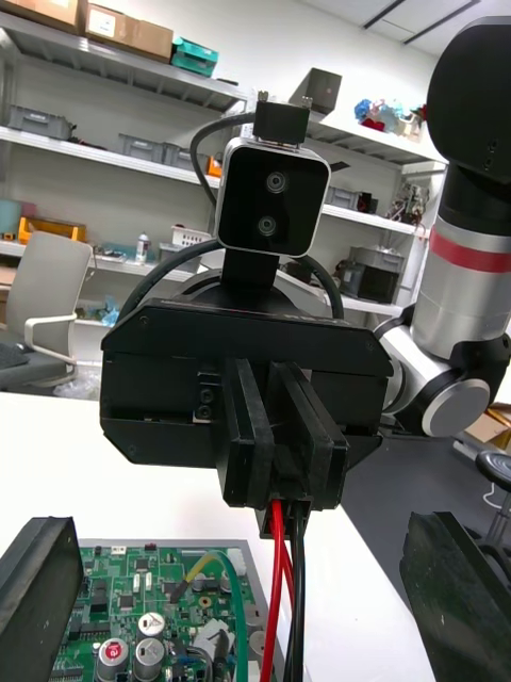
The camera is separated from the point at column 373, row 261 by 116.5 in.
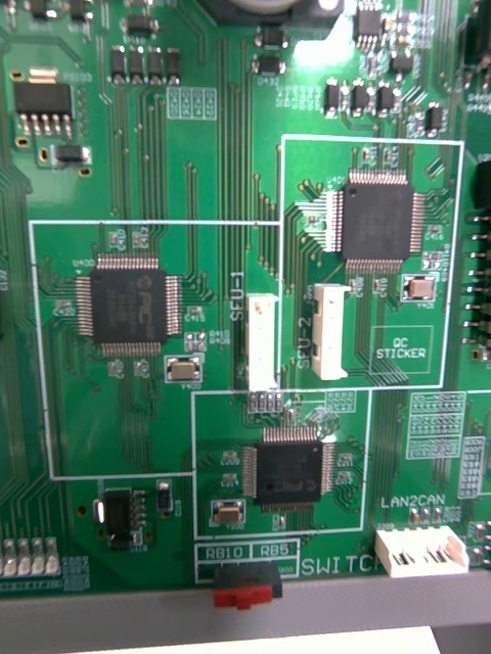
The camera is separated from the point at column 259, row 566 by 2.5 in.
